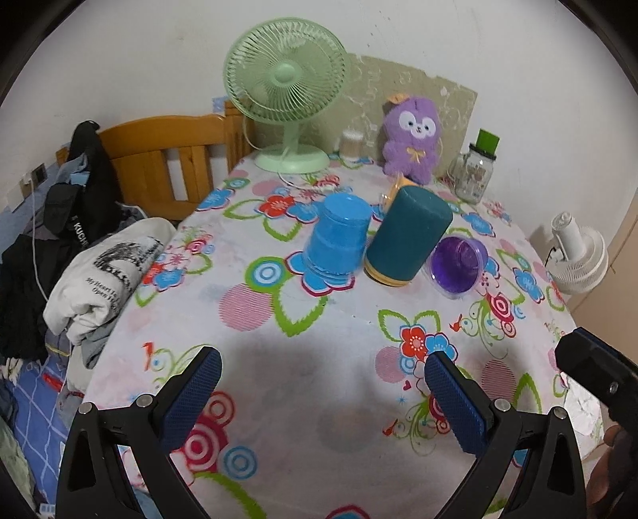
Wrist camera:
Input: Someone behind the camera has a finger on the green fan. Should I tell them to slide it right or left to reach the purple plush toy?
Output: right
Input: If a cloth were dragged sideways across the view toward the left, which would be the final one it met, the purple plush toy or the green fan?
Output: the green fan
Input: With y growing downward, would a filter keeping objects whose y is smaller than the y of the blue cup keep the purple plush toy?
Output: yes
